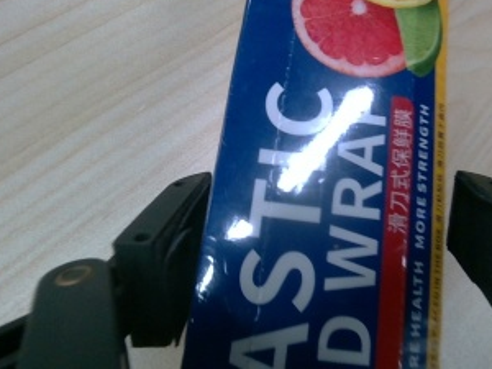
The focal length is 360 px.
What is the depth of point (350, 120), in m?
0.074
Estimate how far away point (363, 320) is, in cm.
6.6
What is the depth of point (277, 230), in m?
0.068
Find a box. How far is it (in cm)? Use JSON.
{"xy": [318, 291], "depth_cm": 6.6}
